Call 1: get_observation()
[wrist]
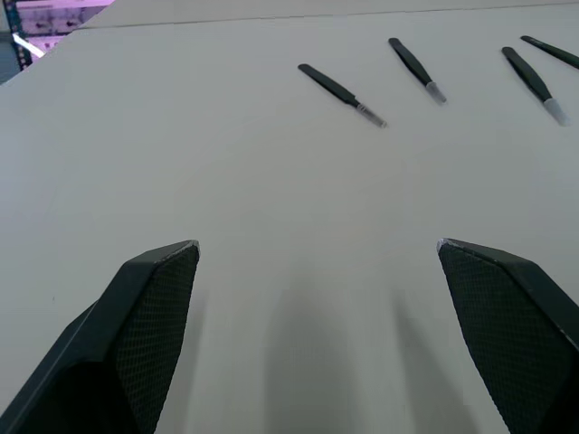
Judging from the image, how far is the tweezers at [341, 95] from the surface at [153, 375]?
20.7 cm
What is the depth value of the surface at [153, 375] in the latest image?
7.0 cm
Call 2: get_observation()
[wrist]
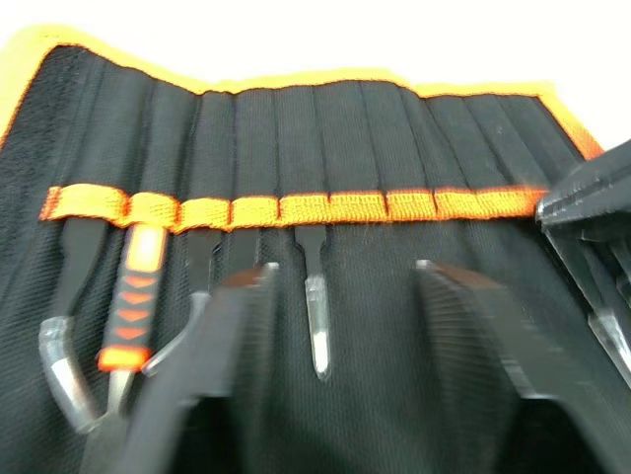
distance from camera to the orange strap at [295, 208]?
12.0 cm
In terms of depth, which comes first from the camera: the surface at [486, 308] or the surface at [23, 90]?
The surface at [486, 308]
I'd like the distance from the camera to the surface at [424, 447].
8.2 cm
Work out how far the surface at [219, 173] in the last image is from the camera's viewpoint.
12.8 cm
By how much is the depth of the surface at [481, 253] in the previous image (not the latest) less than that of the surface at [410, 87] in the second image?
8.5 cm
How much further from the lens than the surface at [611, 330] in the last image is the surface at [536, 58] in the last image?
8.1 cm
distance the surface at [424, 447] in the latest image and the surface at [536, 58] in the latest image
19.0 cm
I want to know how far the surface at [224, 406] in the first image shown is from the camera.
10.6 cm
